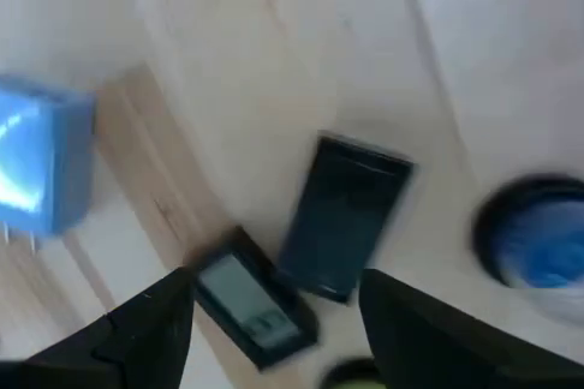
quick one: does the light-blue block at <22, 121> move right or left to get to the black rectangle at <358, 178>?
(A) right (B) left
(A)
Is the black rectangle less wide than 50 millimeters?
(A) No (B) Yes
(B)
